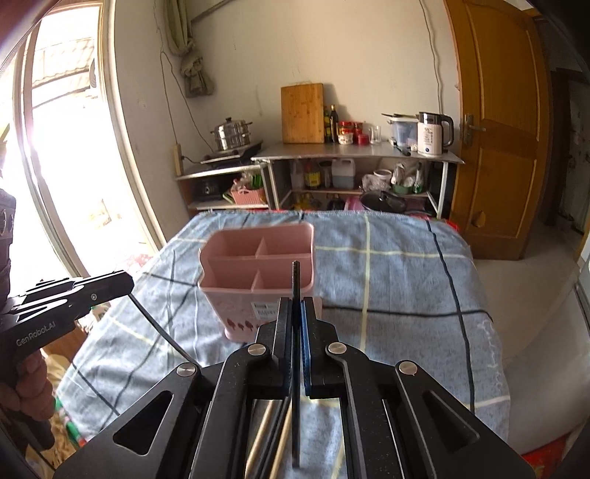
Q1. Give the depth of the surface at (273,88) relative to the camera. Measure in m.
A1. 1.345

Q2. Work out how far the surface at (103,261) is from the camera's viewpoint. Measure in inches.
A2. 80.0

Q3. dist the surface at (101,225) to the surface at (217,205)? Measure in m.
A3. 3.219

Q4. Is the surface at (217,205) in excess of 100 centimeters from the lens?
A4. yes

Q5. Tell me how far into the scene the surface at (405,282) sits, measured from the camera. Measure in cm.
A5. 36.1

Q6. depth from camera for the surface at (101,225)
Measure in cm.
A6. 295.2

